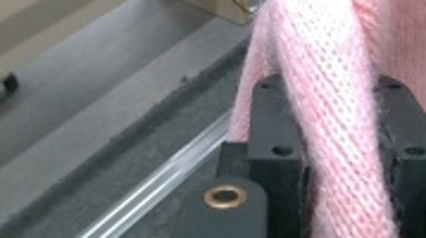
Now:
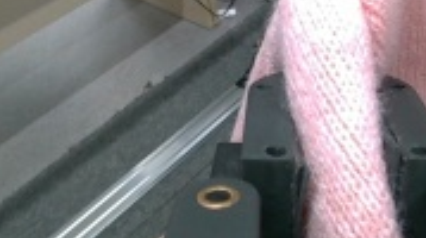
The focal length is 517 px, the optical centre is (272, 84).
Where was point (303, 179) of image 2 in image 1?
moved
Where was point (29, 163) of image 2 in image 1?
[74, 152]
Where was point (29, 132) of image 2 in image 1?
[73, 123]
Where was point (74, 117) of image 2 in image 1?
[115, 110]
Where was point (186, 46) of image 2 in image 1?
[220, 42]
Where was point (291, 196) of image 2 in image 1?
on the gripper
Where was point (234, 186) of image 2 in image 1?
on the gripper
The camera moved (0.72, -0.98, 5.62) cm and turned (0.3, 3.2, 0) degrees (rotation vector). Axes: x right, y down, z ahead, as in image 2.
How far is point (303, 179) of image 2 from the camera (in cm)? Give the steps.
In image 1: it moved, so can't triangulate
Depth ≈ 8.5 cm
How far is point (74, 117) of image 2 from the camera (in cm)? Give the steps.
In image 1: (115, 110)
Lens distortion: small
With the camera's turn undone = (115, 110) rotated by (-0.3, -3.2, 0) degrees = (83, 113)
Shift in x = 83 − 74 = 9 px, too small to triangulate
Depth ≈ 152.8 cm
